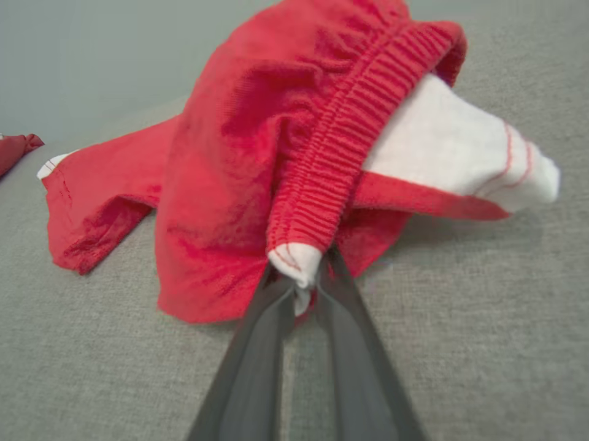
1. Estimate how far from the lens the point at 238,294 is.
Estimated at 0.104 m.
2. For this image, determine the depth of the white panel at pixel 454,154.
It's about 0.087 m away.
3. Guess how far the elastic waistband at pixel 325,141 is from the lens.
The elastic waistband at pixel 325,141 sits about 0.088 m away.
4. What's the range from the camera to the point at 457,106?
0.089 m or so.
5. If you measured from the camera, would the point at 265,113 or the point at 10,94 be closer?
The point at 265,113 is the nearer one.
6. Of the point at 47,273 and the point at 211,294, which has the smaller depth?
The point at 211,294 is in front.
7. How far into the scene is the point at 550,152, counting from the camera?
That's 0.118 m.
